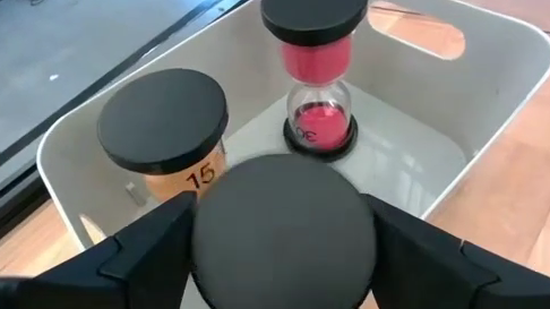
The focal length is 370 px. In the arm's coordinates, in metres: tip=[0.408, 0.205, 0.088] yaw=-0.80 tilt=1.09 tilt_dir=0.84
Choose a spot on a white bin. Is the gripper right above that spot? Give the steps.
White bin: at (436, 105)
Going straight down, the gripper lands at: (273, 207)
Offset right in the image ≈ 0.100 m
Offset up in the image ≈ 0.104 m
Image right, in the arm's axes = (cos(yaw), sin(yaw)) = (cos(-0.80), sin(-0.80)) = (0.697, -0.717)
Image up, in the arm's axes = (-sin(yaw), cos(yaw)) = (0.717, 0.697)
Move = offset right × image right + offset up × image up = 0.100 × (0.697, -0.717) + 0.104 × (0.717, 0.697) = (0.144, 0.001) m
New position = tip + move = (0.408, 0.205) + (0.144, 0.001) = (0.552, 0.206) m
Distance to move = √(0.144² + 0.001²) = 0.144 m
Lined up (within 0.02 m)? 0.144 ≥ 0.02, so no
